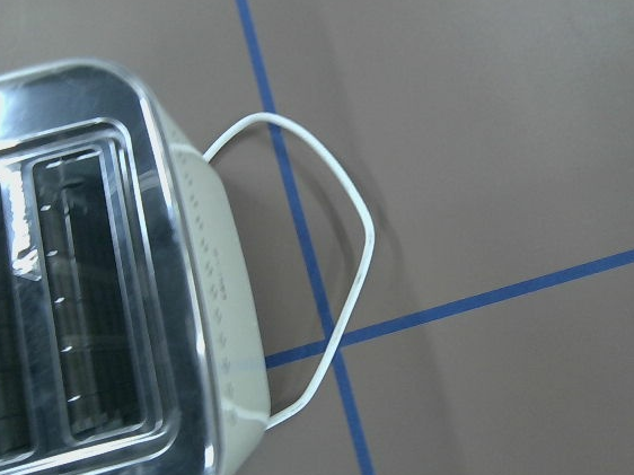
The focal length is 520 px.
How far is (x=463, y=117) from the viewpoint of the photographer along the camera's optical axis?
1.491 ft

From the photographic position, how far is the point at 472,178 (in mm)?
444

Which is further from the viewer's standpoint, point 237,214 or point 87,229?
point 237,214

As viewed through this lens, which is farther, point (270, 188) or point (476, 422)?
point (270, 188)

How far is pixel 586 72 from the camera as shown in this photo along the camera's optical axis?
45.4cm

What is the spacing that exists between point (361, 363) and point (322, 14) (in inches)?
12.40

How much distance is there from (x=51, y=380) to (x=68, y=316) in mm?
36

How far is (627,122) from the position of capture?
17.44 inches

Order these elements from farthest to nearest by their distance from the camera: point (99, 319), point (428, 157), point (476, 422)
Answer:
point (428, 157) → point (476, 422) → point (99, 319)

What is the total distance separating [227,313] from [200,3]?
32.2 centimetres

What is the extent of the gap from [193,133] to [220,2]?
13.0 cm

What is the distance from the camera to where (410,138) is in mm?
455

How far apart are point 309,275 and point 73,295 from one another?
0.198 meters

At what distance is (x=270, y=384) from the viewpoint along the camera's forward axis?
0.427m

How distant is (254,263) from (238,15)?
0.233 m

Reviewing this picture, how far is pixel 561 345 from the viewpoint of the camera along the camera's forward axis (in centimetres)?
41.6

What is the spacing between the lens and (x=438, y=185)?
44.6 cm

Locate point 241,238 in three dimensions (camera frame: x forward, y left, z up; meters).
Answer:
(0.451, 0.064, -0.001)

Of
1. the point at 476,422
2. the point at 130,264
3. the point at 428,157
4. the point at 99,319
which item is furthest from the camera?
the point at 428,157

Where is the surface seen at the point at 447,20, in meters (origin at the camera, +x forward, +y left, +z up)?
(0.472, -0.118, 0.196)

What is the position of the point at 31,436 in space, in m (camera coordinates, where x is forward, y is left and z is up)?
(0.250, 0.135, -0.094)

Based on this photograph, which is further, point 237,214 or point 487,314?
point 237,214

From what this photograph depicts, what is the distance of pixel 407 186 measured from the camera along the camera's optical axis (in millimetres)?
447
